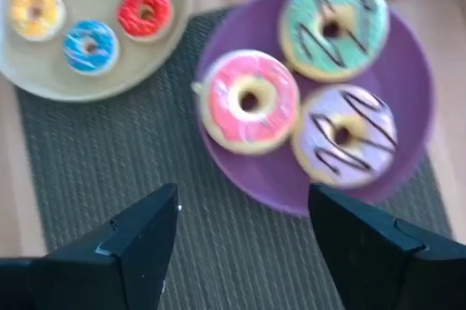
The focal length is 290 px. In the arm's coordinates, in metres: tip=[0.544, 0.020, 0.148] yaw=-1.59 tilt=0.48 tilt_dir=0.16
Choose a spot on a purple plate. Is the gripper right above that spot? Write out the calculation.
Purple plate: at (415, 64)
Spot straight below the gripper: (250, 191)
Gap right in the image ≈ 0.142 m
Gap up in the image ≈ 0.107 m
Image right, in the arm's axes = (cos(yaw), sin(yaw)) = (cos(-1.59), sin(-1.59)) = (-0.019, -1.000)
Image up, in the arm's axes = (-sin(yaw), cos(yaw)) = (1.000, -0.019)
Move = gap right · image right + gap up · image up = 0.142 · (-0.019, -1.000) + 0.107 · (1.000, -0.019) = (0.104, -0.144) m
Goal = tip + move = (0.544, 0.020) + (0.104, -0.144) = (0.648, -0.124) m
Distance to move = √(0.104² + (-0.144)²) = 0.178 m
Lined up (within 0.02 m)? 0.178 ≥ 0.02, so no
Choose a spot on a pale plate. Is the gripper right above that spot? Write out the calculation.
Pale plate: at (29, 67)
Spot straight below the gripper: (250, 191)
Gap right in the image ≈ -0.199 m
Gap up in the image ≈ 0.110 m
Image right, in the arm's axes = (cos(yaw), sin(yaw)) = (cos(-1.59), sin(-1.59)) = (-0.019, -1.000)
Image up, in the arm's axes = (-sin(yaw), cos(yaw)) = (1.000, -0.019)
Move = gap right · image right + gap up · image up = -0.199 · (-0.019, -1.000) + 0.110 · (1.000, -0.019) = (0.114, 0.197) m
Goal = tip + move = (0.544, 0.020) + (0.114, 0.197) = (0.658, 0.217) m
Distance to move = √(0.114² + 0.197²) = 0.228 m
Lined up (within 0.02 m)? 0.228 ≥ 0.02, so no
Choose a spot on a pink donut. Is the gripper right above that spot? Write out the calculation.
Pink donut: at (248, 100)
Spot straight below the gripper: (250, 191)
Gap right in the image ≈ 0.000 m
Gap up in the image ≈ 0.075 m
Image right, in the arm's axes = (cos(yaw), sin(yaw)) = (cos(-1.59), sin(-1.59)) = (-0.019, -1.000)
Image up, in the arm's axes = (-sin(yaw), cos(yaw)) = (1.000, -0.019)
Move = gap right · image right + gap up · image up = 0.000 · (-0.019, -1.000) + 0.075 · (1.000, -0.019) = (0.075, -0.001) m
Goal = tip + move = (0.544, 0.020) + (0.075, -0.001) = (0.619, 0.019) m
Distance to move = √(0.075² + (-0.001)²) = 0.075 m
Lined up (within 0.02 m)? 0.075 ≥ 0.02, so no
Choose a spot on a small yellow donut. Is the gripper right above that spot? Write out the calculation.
Small yellow donut: at (34, 13)
Spot straight below the gripper: (250, 191)
Gap right in the image ≈ -0.190 m
Gap up in the image ≈ 0.157 m
Image right, in the arm's axes = (cos(yaw), sin(yaw)) = (cos(-1.59), sin(-1.59)) = (-0.019, -1.000)
Image up, in the arm's axes = (-sin(yaw), cos(yaw)) = (1.000, -0.019)
Move = gap right · image right + gap up · image up = -0.190 · (-0.019, -1.000) + 0.157 · (1.000, -0.019) = (0.161, 0.187) m
Goal = tip + move = (0.544, 0.020) + (0.161, 0.187) = (0.705, 0.207) m
Distance to move = √(0.161² + 0.187²) = 0.247 m
Lined up (within 0.02 m)? 0.247 ≥ 0.02, so no
